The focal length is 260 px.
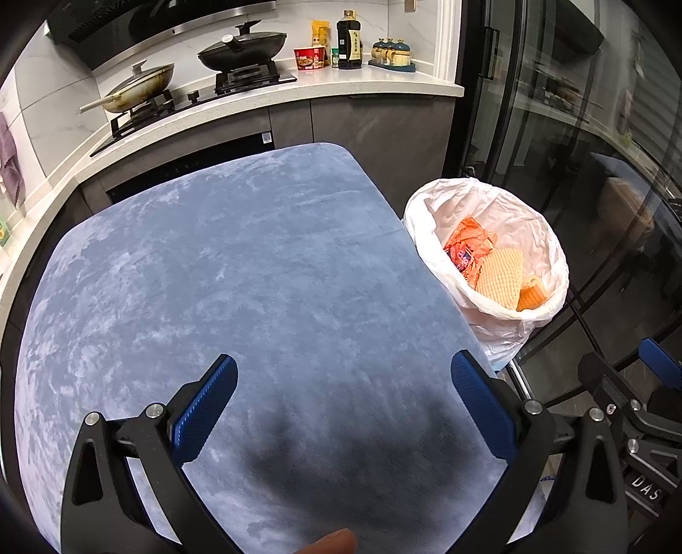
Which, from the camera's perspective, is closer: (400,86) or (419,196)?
(419,196)

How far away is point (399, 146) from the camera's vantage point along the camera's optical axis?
80.5cm

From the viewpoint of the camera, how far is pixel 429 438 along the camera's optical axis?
16.2 centimetres

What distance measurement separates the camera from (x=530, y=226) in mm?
345

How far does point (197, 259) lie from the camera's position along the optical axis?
0.271 metres

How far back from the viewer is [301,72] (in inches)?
30.01

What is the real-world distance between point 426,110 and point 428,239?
2.303 ft

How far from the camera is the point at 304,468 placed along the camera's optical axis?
0.149 meters

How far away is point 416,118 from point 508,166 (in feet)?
1.125

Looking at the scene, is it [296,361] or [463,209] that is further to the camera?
[463,209]

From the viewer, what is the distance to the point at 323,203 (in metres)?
0.327

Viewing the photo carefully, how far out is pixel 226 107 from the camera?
0.537 m

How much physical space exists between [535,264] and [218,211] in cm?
48.7

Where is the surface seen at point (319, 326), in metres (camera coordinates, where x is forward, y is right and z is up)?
(0.222, -0.019, -0.043)

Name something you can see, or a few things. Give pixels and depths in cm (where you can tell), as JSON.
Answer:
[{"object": "tabletop", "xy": [239, 272], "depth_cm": 25.8}, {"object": "wrapper", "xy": [469, 247], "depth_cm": 35.6}, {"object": "black lidded pan", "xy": [242, 46]}, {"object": "bin", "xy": [489, 204], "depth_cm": 38.1}]

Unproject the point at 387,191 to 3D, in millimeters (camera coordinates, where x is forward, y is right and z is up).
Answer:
(949, 171, 322)

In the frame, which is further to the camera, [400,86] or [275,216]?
[400,86]

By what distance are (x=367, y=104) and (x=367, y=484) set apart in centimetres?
83.9
